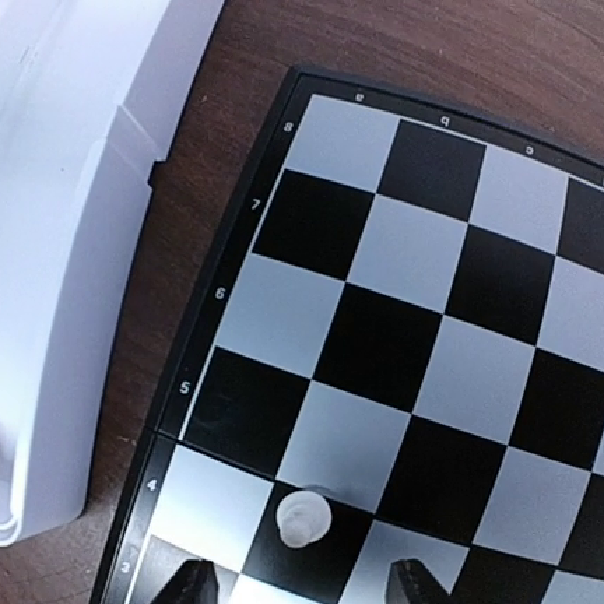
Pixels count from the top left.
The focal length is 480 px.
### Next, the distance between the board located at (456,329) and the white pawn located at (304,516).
0.072m.

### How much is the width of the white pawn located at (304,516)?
0.016m.

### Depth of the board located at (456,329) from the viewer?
0.138m.

